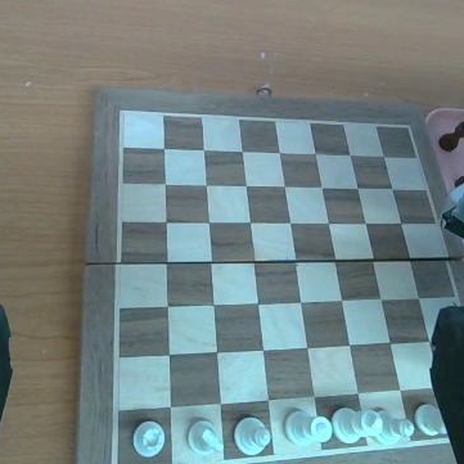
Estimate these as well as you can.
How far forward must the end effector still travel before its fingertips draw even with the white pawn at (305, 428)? 13 cm
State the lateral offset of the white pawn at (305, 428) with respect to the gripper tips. right 5 cm
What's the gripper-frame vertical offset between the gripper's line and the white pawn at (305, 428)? down 20 cm
